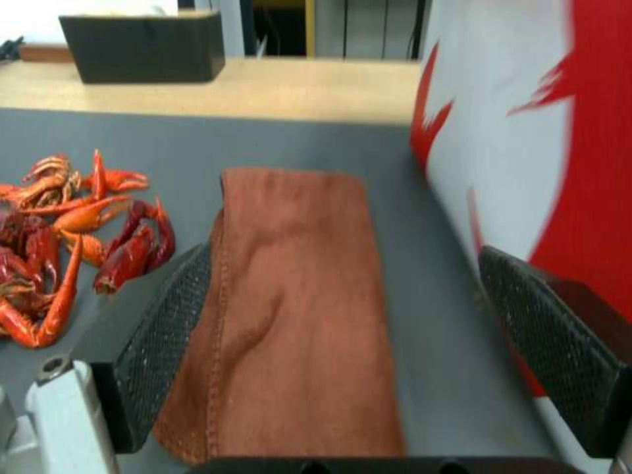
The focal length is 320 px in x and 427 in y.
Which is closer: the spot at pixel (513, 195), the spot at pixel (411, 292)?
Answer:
Between the spot at pixel (513, 195) and the spot at pixel (411, 292), the lens is nearest to the spot at pixel (513, 195).
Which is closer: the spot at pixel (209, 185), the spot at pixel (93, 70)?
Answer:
Between the spot at pixel (209, 185) and the spot at pixel (93, 70), the lens is nearest to the spot at pixel (209, 185).
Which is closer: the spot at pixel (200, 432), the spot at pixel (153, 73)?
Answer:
Between the spot at pixel (200, 432) and the spot at pixel (153, 73), the lens is nearest to the spot at pixel (200, 432).
